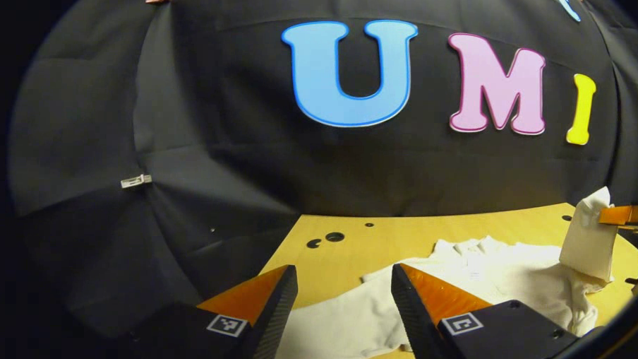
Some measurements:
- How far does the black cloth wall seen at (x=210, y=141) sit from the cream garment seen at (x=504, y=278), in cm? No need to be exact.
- Just about 84 centimeters.
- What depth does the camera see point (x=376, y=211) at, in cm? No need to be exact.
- Its depth is about 67 centimeters.
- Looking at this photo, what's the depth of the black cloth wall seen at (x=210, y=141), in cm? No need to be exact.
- Depth: 61 centimeters.
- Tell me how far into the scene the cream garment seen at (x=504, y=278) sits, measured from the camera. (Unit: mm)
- 302 millimeters from the camera.
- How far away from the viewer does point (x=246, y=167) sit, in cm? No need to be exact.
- It's roughly 64 centimeters from the lens.
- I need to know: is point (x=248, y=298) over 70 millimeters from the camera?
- yes
